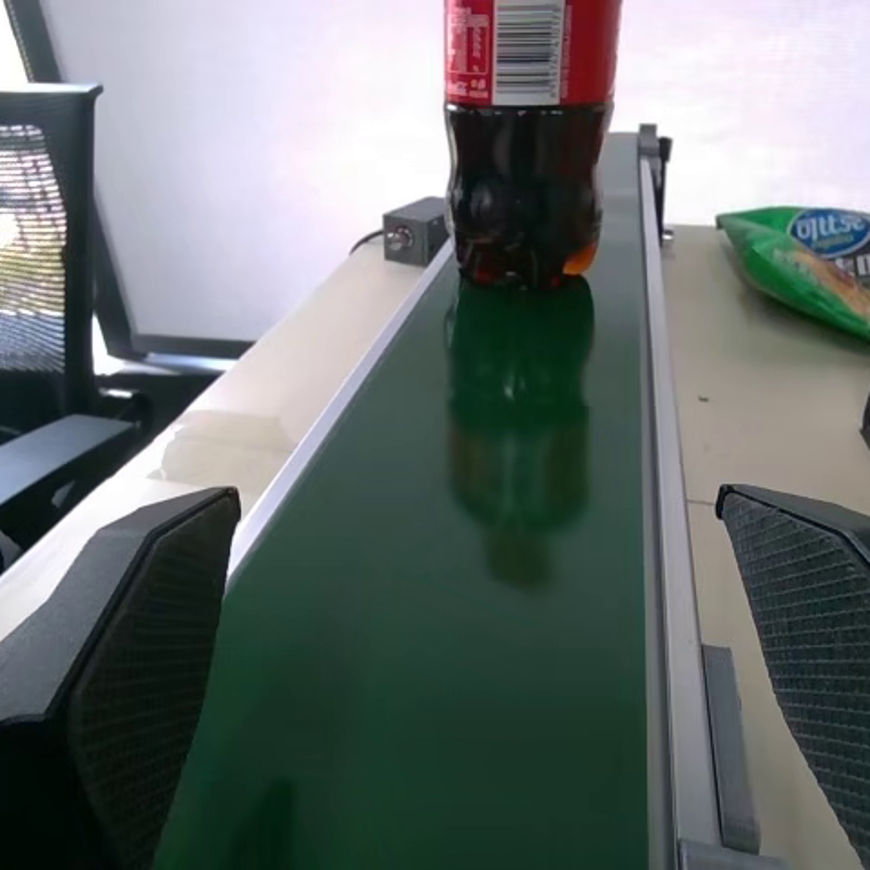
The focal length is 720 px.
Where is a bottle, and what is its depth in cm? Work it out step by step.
Pixel: (530, 71)
Opposite edges: (450, 144), (600, 144)
Size in the image = 600 - 450 = 150 px
Physical size: about 5.0 cm
Depth = focal length * physical size / size in the image = 720 * 5.0 / 150 = 24.0 cm
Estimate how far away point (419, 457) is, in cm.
17.5
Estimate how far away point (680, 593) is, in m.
0.132
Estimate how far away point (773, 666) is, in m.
0.090
